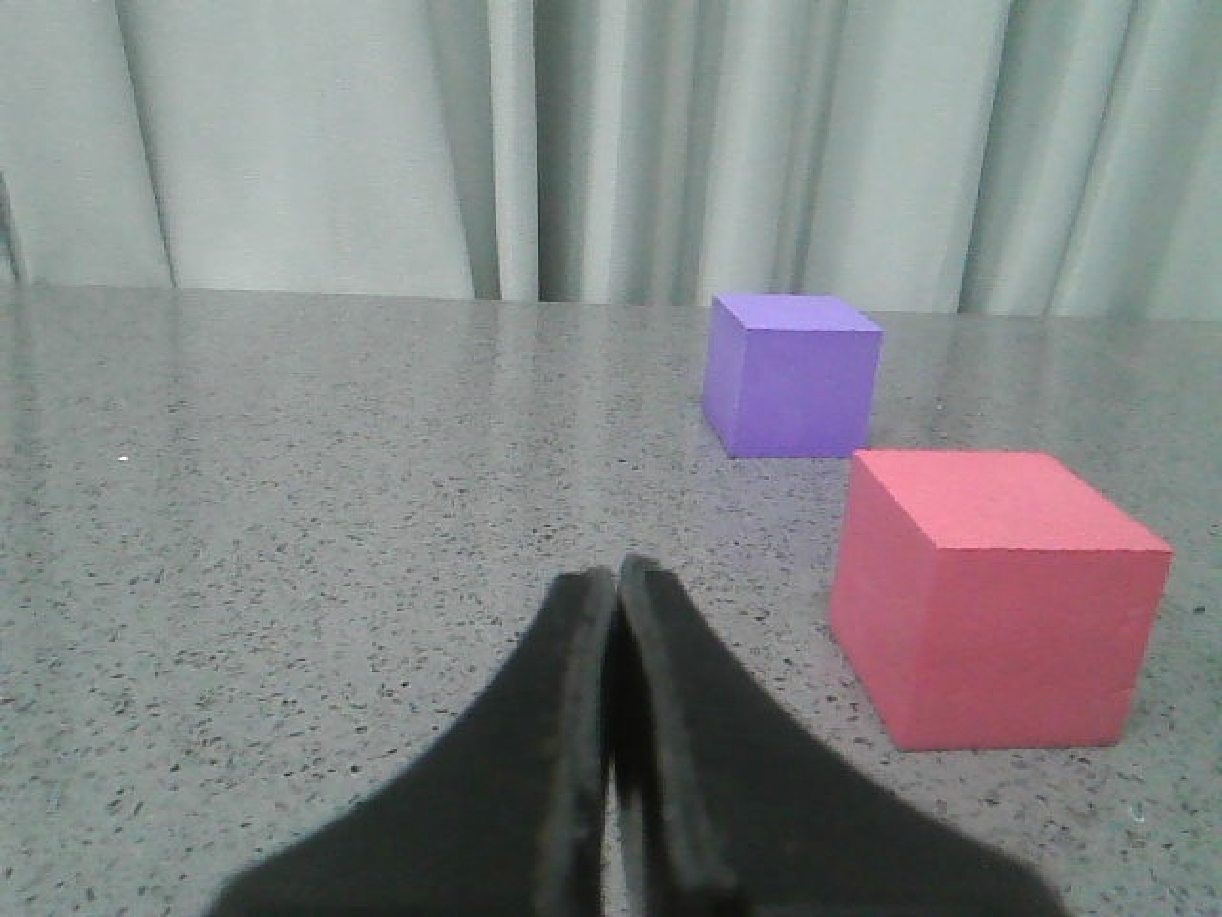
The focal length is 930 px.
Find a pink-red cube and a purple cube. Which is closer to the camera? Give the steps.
Pink-red cube: at (993, 595), depth: about 22.6 cm
Purple cube: at (793, 373), depth: about 40.1 cm
Compare the depths: 22.6 < 40.1
Closer: pink-red cube
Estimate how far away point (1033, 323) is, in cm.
67.2
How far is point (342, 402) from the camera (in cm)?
45.1
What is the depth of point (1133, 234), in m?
0.694
